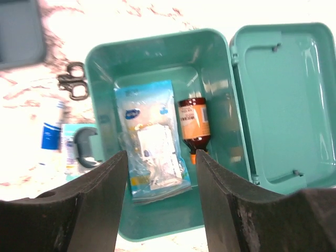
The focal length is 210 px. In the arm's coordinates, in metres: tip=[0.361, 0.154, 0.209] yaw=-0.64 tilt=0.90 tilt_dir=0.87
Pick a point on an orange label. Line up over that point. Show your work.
Orange label: pixel (193, 126)
Spot straight below the gripper: (157, 143)
Error right in the picture ≈ 0.052 m
Error up in the picture ≈ 0.024 m
Picture right, in the arm's axes = (cos(yaw), sin(yaw)) = (cos(-0.64), sin(-0.64)) = (0.802, -0.597)
Picture up, in the arm's axes = (-sin(yaw), cos(yaw)) = (0.597, 0.802)
Move = error right · picture right + error up · picture up = 0.052 · (0.802, -0.597) + 0.024 · (0.597, 0.802) = (0.056, -0.012) m
Target = tip + move = (0.361, 0.154) + (0.056, -0.012) = (0.417, 0.142) m
Distance to move = √(0.056² + (-0.012)²) = 0.057 m
Lined up to begin with (within 0.02 m)? 0.057 ≥ 0.02, so no
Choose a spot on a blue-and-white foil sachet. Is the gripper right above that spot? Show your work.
Blue-and-white foil sachet: pixel (144, 118)
Spot straight below the gripper: (157, 143)
Error right in the picture ≈ -0.020 m
Error up in the picture ≈ 0.039 m
Picture right, in the arm's axes = (cos(yaw), sin(yaw)) = (cos(-0.64), sin(-0.64)) = (0.802, -0.597)
Picture up, in the arm's axes = (-sin(yaw), cos(yaw)) = (0.597, 0.802)
Move = error right · picture right + error up · picture up = -0.020 · (0.802, -0.597) + 0.039 · (0.597, 0.802) = (0.007, 0.043) m
Target = tip + move = (0.361, 0.154) + (0.007, 0.043) = (0.368, 0.197) m
Distance to move = √(0.007² + 0.043²) = 0.044 m
Lined up (within 0.02 m)? 0.044 ≥ 0.02, so no
